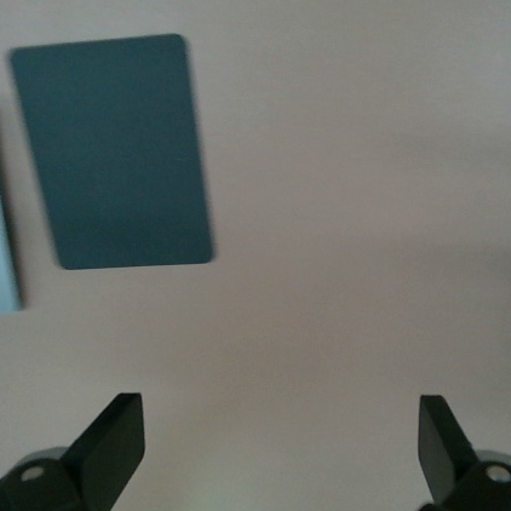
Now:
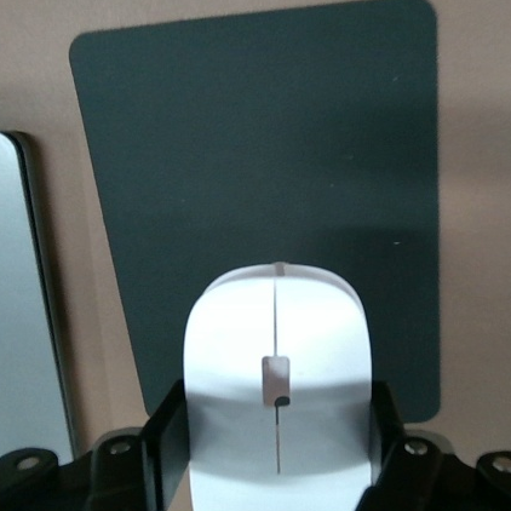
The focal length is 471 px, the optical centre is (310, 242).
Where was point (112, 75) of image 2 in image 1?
[30, 70]
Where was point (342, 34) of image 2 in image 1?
[144, 51]
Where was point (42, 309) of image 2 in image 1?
out of view
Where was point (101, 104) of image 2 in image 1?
[25, 85]
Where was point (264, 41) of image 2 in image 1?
[106, 54]
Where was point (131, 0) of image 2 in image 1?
[38, 32]
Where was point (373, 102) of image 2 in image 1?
[163, 85]
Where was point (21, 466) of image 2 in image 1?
on the gripper
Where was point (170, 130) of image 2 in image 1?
[61, 99]
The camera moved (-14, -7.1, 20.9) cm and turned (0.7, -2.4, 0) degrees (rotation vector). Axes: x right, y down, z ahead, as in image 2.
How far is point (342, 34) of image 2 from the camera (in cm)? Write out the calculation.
Same point in image 1: (144, 51)
Lens distortion: small
Corrected for the turn = (144, 51) rotated by (-0.7, 2.4, 0) degrees = (167, 60)
Shift in x = 167 − 342 = -175 px
Pixels from centre = 167 − 310 = -143 px
Depth = (focal length × move right − pixels from centre × move ahead) ÷ shift = (471 × (-14) − (-143) × 20.9) ÷ (-175) = (-6594 − (-2988.7)) ÷ (-175) = -3605.3 ÷ (-175) = 20.6 cm
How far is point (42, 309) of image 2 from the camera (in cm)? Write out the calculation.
Same point in image 1: out of view, so can't triangulate
Depth ≈ 23.7 cm
